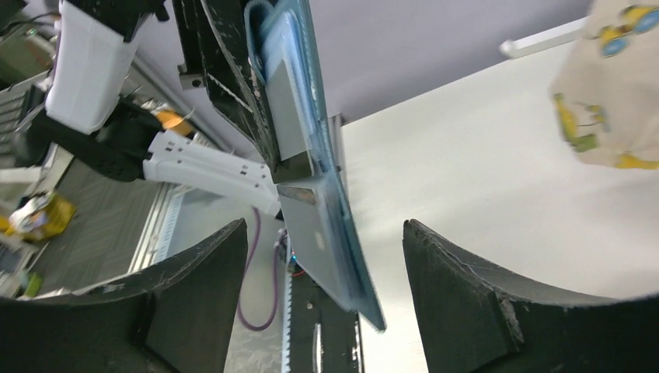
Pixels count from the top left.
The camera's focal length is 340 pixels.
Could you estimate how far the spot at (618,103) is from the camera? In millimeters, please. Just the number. 287
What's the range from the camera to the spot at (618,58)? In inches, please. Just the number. 10.4
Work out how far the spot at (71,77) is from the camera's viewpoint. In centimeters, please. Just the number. 33.6
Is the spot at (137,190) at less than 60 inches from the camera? No
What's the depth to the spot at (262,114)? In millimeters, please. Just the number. 187
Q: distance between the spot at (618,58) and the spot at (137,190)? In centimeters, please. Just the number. 307.8
